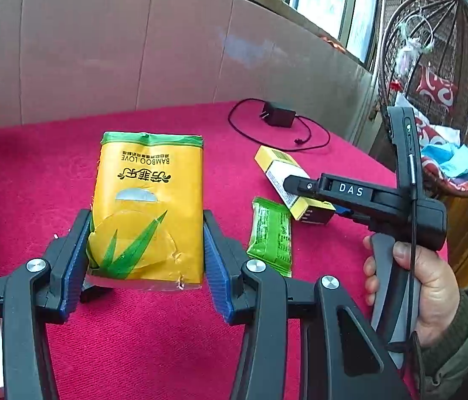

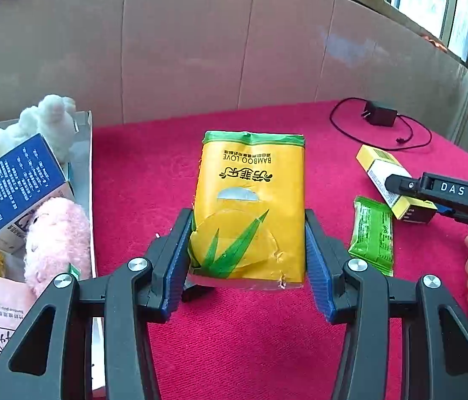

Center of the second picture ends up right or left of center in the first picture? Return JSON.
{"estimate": "left"}
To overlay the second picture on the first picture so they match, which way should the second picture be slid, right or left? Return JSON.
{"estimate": "left"}
